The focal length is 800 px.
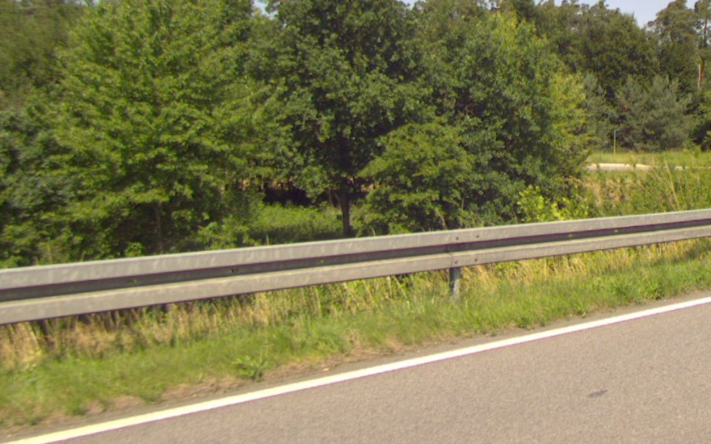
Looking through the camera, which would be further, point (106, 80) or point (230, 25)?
point (230, 25)

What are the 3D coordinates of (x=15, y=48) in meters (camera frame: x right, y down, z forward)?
(-13.18, -6.68, 33.65)

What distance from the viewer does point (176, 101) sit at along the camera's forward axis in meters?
21.4

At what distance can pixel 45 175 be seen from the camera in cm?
2128

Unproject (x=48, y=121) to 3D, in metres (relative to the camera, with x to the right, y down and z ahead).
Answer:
(-7.81, -2.58, 22.19)

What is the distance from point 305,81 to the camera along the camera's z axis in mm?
30348

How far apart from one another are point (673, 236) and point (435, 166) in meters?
15.2

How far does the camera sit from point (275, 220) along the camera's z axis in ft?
133

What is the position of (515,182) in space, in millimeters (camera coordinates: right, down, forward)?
(5538, -1290, 27255)

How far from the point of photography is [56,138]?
72.3ft

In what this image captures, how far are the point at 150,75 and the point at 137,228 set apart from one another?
175 inches

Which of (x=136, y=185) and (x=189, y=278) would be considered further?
(x=189, y=278)

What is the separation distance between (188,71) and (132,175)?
376 cm

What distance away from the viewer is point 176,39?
21.5 m

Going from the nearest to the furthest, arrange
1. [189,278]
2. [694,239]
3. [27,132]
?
[694,239], [27,132], [189,278]

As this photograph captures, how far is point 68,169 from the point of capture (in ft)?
72.0

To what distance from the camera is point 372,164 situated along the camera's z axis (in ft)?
77.5

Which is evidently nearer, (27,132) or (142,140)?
(142,140)

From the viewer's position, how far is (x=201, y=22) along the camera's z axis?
22552mm

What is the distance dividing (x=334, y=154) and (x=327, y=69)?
2.81 meters

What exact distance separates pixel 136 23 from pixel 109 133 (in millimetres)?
3034

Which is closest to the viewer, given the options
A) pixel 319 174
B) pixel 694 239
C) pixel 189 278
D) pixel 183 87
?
pixel 694 239

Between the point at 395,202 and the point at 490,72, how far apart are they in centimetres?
756
